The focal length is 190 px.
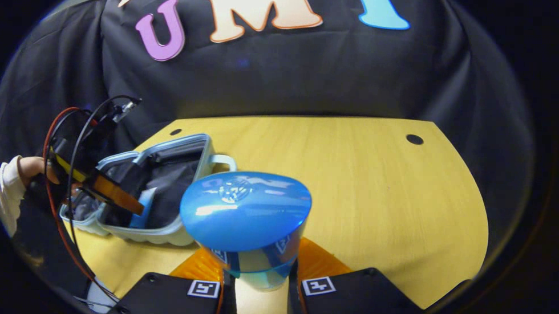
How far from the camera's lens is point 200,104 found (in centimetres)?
65.9

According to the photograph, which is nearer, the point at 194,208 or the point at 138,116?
the point at 194,208

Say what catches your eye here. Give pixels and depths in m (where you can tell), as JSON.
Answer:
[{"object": "sleeve", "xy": [5, 183]}, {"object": "blue-capped jar", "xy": [247, 211], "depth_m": 0.062}]

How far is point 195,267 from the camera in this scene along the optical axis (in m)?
0.08

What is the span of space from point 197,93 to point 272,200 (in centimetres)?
71.3

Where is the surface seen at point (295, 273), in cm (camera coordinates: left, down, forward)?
(-1.1, 7.6, 8.4)

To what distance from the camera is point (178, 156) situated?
17.56 inches

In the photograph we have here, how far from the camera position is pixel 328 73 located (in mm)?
492

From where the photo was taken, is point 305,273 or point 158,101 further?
point 158,101

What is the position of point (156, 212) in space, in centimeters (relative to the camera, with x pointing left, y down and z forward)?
(26.3, 14.0, 30.9)

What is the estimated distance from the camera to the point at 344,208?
0.30 metres

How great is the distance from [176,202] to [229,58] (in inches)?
20.81

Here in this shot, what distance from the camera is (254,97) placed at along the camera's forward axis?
23.71 inches

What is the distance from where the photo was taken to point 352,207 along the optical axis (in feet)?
0.98

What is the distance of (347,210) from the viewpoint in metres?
0.29

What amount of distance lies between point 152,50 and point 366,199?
92.2 cm

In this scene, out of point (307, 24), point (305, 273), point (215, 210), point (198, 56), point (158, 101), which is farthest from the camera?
point (158, 101)

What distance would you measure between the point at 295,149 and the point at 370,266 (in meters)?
0.35
